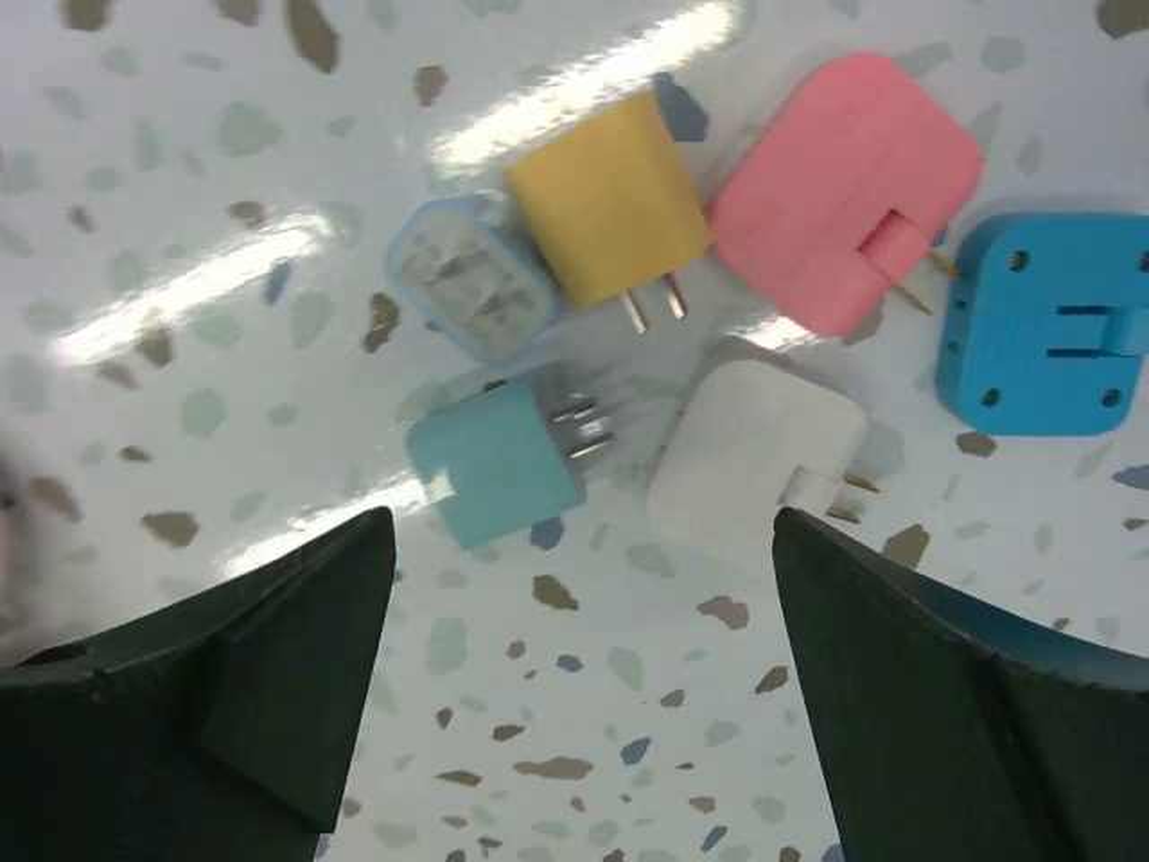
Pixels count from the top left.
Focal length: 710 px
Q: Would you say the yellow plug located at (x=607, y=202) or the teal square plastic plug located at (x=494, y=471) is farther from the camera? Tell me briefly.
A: The teal square plastic plug is farther.
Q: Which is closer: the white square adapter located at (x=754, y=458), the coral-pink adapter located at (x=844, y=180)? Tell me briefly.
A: The coral-pink adapter, it seems.
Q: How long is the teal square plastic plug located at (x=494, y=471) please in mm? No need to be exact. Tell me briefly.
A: 62mm.
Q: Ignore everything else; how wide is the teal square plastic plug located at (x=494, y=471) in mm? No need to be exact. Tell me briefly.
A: About 42mm.
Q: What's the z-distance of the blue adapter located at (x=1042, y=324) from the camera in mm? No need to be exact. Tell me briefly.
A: Roughly 200mm from the viewpoint.
